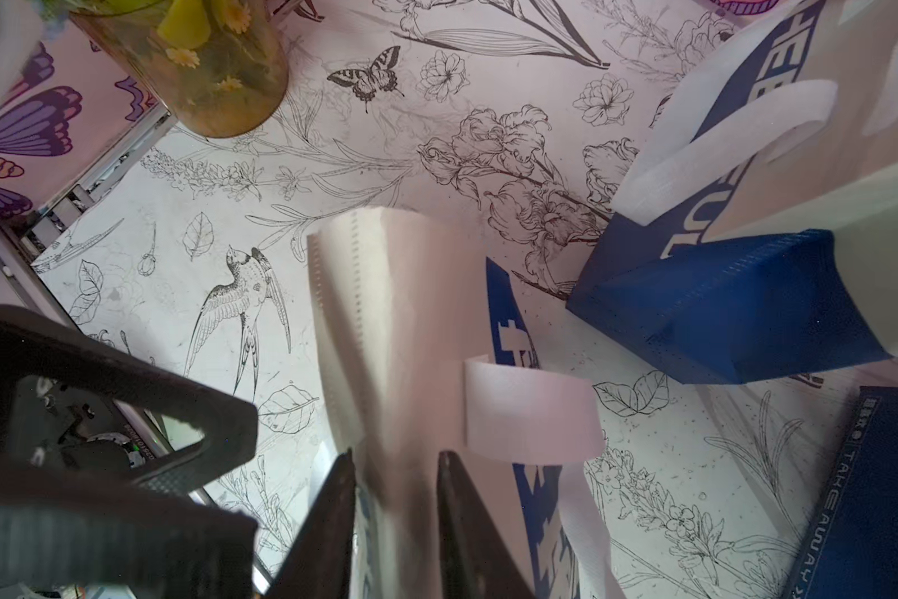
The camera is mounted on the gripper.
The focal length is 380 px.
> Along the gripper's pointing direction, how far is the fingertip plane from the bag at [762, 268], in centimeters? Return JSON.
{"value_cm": 12}
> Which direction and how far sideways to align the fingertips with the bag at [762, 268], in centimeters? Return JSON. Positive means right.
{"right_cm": 20}
